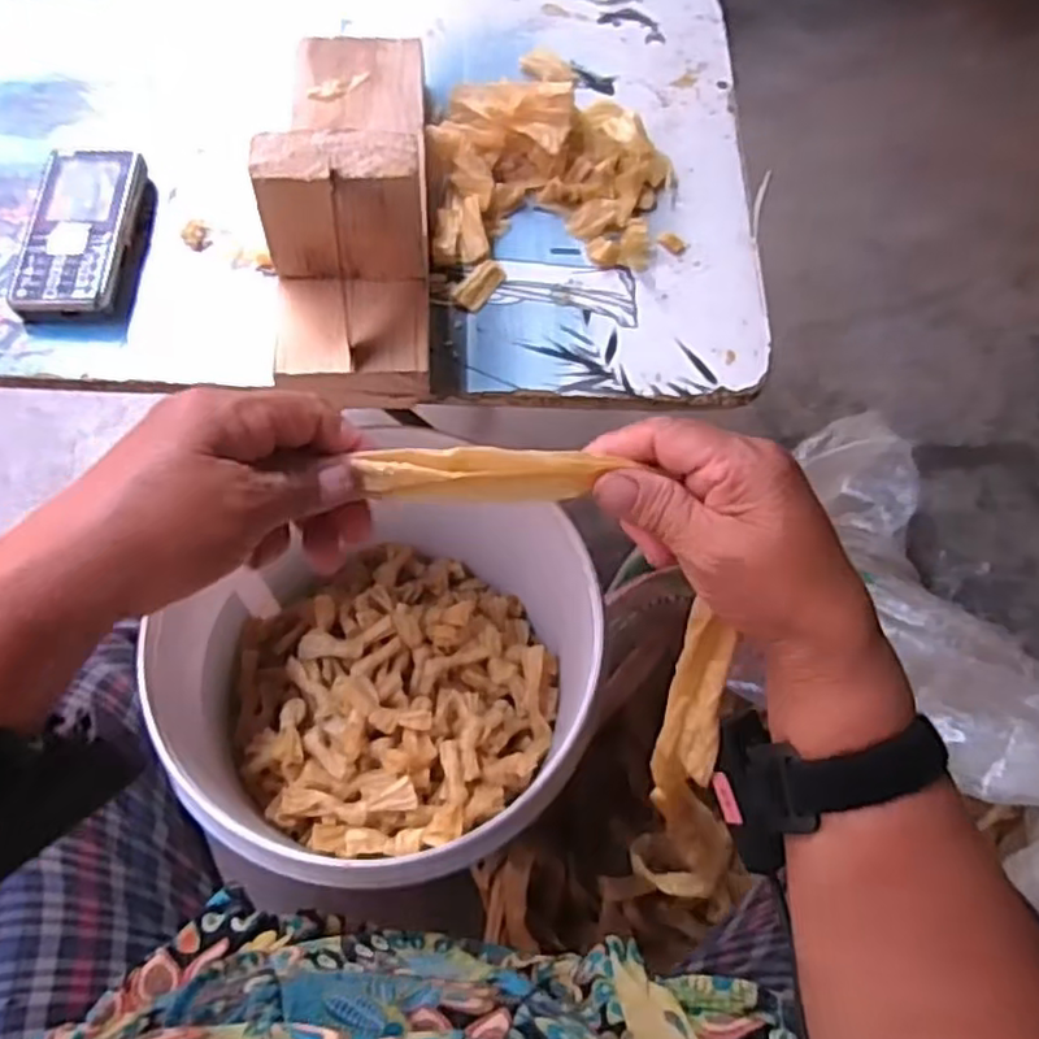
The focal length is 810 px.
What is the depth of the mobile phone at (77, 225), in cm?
49.7
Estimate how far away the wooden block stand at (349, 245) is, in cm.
47.1
